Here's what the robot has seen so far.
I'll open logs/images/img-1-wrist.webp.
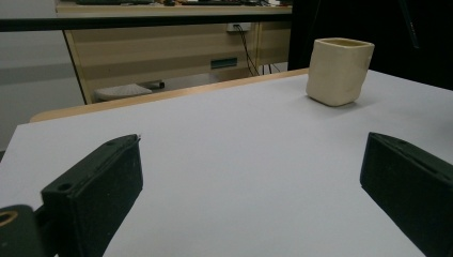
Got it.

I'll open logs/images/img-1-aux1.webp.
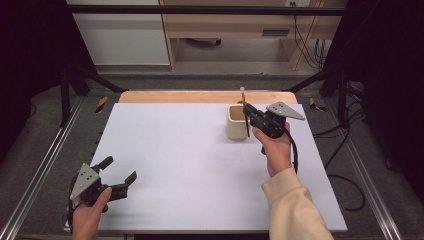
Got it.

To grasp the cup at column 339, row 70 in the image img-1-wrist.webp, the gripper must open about 9.7 cm.
